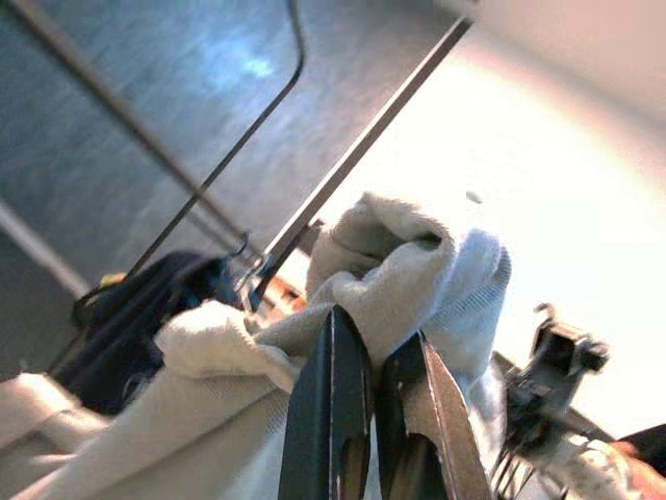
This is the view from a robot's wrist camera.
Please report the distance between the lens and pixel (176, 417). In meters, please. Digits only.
0.117
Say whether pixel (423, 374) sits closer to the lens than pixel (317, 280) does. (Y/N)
Y.
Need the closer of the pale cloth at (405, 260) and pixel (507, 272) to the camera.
pale cloth at (405, 260)
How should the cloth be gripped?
Pinch a fold between the fingers
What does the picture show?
A dark two-fingered gripper holds a bunched-up pale cloth near the edge of a white surface, with metal rods and a grey floor beyond.
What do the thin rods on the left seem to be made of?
Metal
